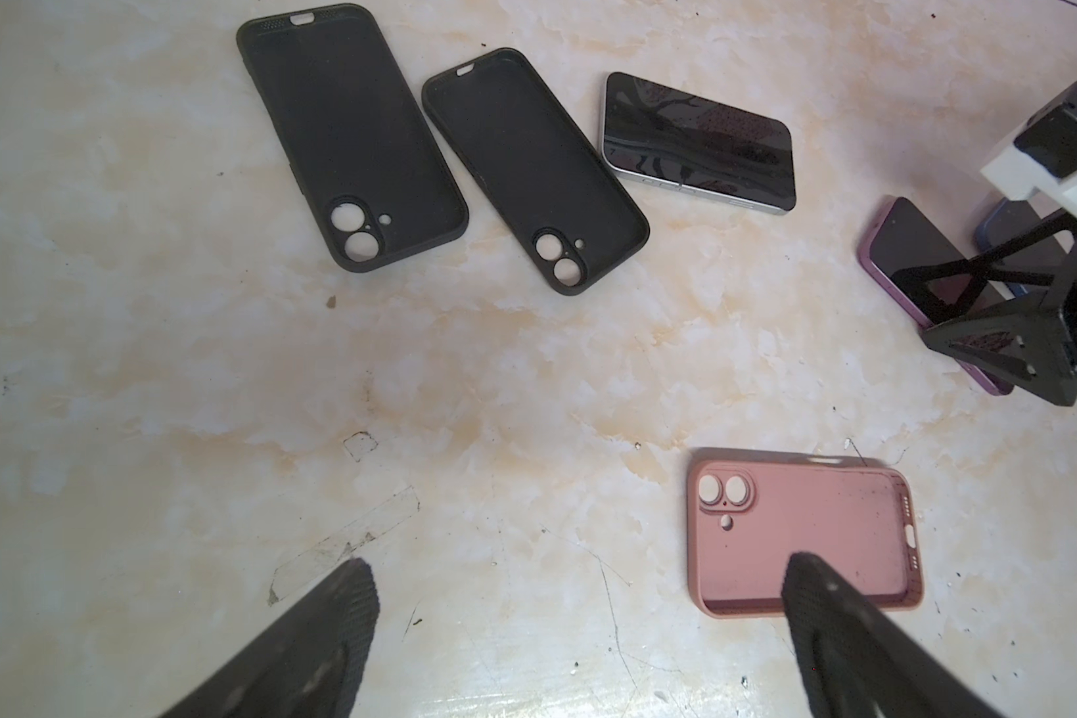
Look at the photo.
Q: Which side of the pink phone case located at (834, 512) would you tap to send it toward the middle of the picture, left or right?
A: right
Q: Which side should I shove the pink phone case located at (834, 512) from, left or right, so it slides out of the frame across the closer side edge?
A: left
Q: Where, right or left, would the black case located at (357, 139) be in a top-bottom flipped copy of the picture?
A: left
